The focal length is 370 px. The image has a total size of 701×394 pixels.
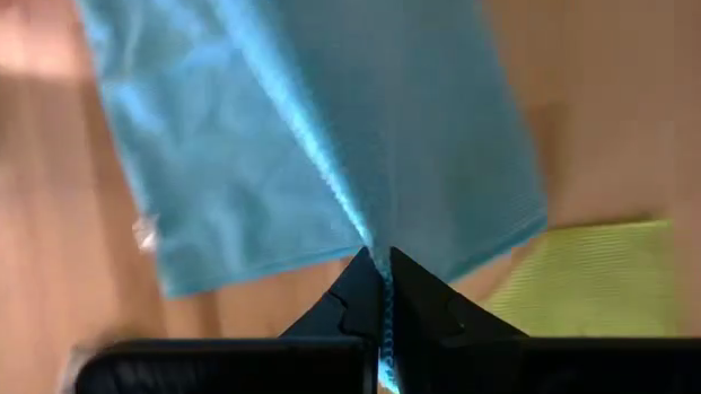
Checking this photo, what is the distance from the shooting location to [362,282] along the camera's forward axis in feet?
0.258

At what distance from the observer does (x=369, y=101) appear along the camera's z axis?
193 millimetres

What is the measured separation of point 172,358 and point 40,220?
320mm

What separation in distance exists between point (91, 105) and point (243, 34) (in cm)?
12.7

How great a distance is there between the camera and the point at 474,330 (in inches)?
2.33

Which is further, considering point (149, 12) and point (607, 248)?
point (149, 12)

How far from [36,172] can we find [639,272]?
0.389 metres

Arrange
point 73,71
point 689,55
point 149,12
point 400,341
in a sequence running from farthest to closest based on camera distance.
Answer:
point 73,71, point 149,12, point 689,55, point 400,341

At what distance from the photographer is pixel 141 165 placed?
0.241 metres

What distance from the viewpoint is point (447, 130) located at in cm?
19.0

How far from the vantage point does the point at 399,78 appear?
0.621 ft

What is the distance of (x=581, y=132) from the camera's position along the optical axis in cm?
17.9

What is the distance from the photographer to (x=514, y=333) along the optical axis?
0.060 m

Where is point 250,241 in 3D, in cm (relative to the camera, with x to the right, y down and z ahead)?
(-6.3, 2.7, 22.8)

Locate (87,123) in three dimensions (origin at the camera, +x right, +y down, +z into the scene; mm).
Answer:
(-182, -51, 252)

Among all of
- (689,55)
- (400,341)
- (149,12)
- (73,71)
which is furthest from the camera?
(73,71)

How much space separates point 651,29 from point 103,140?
32.2cm

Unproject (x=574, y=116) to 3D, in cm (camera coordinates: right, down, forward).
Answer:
(11.0, -4.0, 17.9)

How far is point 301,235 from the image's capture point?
219 mm

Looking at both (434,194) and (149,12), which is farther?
(149,12)

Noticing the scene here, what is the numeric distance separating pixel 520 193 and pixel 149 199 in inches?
9.00

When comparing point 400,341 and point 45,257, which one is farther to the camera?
point 45,257

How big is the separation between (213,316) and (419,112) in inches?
7.26
